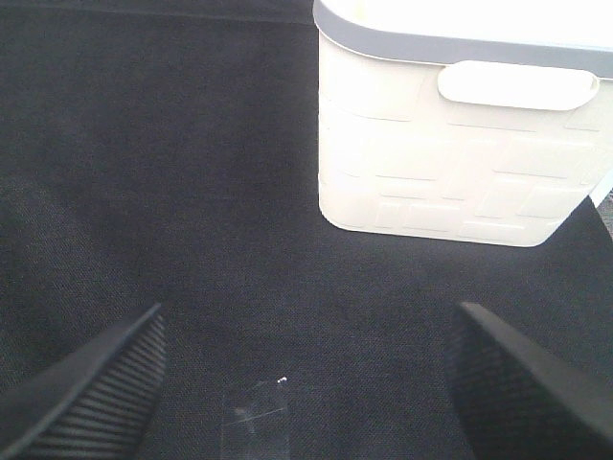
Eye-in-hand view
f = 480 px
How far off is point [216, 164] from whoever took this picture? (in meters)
0.492 m
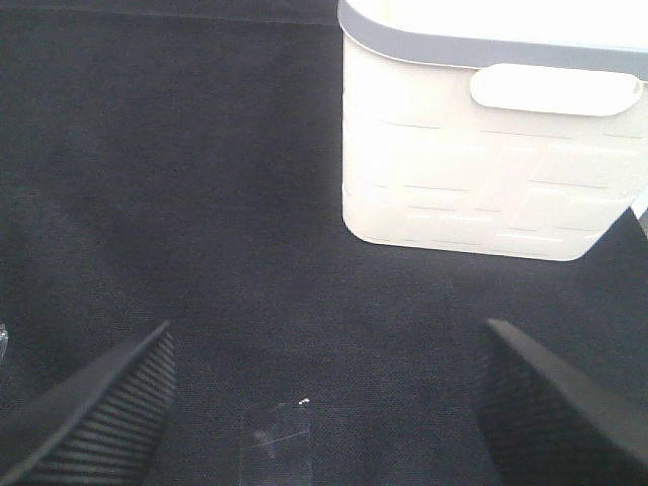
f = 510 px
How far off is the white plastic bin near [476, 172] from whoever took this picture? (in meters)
0.358 m
